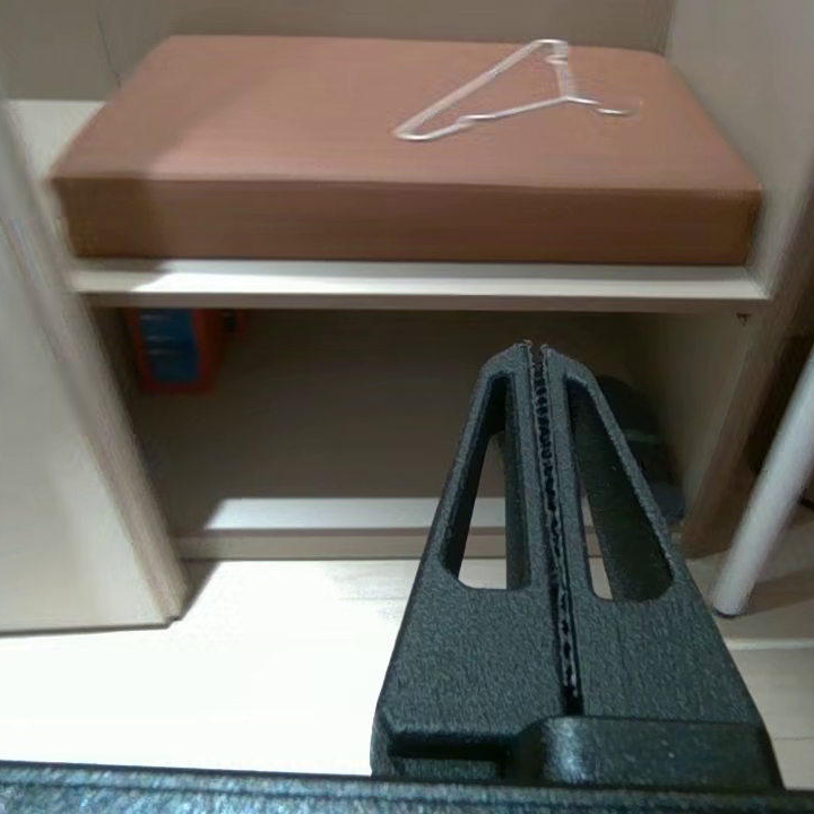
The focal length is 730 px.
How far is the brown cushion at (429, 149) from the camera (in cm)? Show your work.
True size ≈ 67.9 cm
Opposite edges: (70, 145), (735, 153)
Apparent size = √((735 - 70)² + (153 - 145)²) = 665 px
Depth = focal length · true size / apparent size = 730 · 67.9 / 665 = 74.5 cm
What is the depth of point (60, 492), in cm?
73.8
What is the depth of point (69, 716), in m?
0.819
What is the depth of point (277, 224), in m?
0.721
